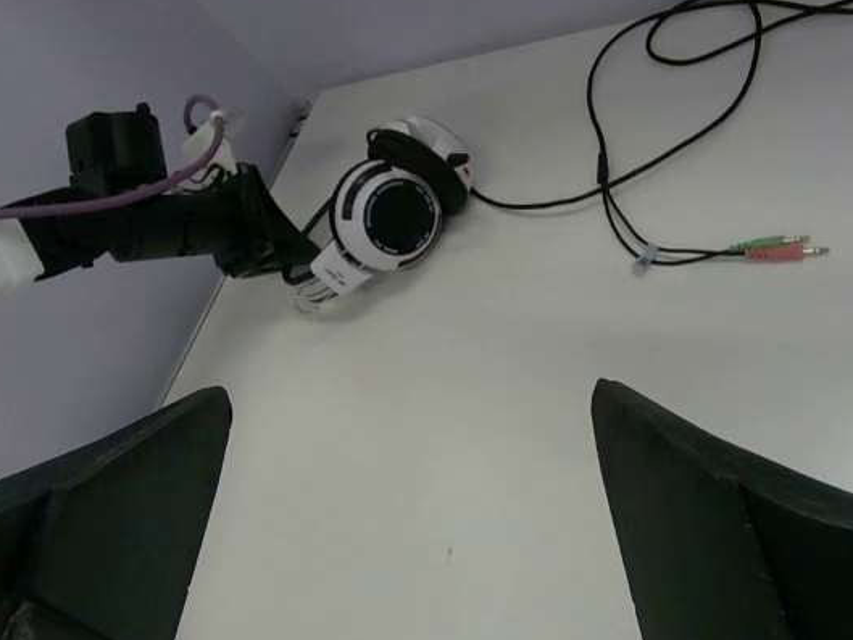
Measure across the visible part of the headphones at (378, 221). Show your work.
True size ≈ 9.5 cm
Edge pixels: (334, 192), (425, 252)
Size in pixels = √((425 - 334)² + (252 - 192)²) = 109 px
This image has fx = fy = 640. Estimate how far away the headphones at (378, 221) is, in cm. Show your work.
Distance = focal length · true size / size in pixels = 640 · 9.5 / 109 = 55.8 cm
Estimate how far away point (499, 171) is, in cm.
59.8
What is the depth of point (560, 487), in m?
0.42
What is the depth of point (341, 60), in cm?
79.9
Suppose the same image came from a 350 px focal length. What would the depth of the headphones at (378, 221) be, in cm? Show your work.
Distance = focal length · true size / size in pixels = 350 · 9.5 / 109 = 30.5 cm
